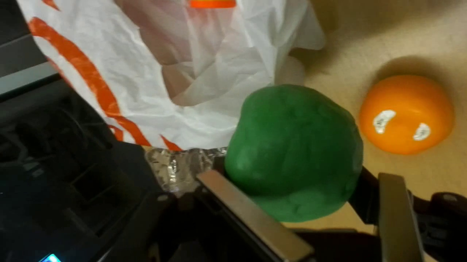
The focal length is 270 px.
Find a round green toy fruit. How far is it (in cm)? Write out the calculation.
Position in the image: (292, 145)
Edge pixels: (234, 132), (358, 177)
Apparent size = sqrt((358 - 234)**2 + (177 - 132)**2) = 132 px
Actual size ~ 6.6 cm
Depth = focal length * actual size / apparent size = 270 * 6.6 / 132 = 13.5 cm
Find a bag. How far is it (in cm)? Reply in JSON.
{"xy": [219, 120], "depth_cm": 26.8}
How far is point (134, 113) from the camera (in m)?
0.291
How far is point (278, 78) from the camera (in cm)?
24.6
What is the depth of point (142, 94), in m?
0.286
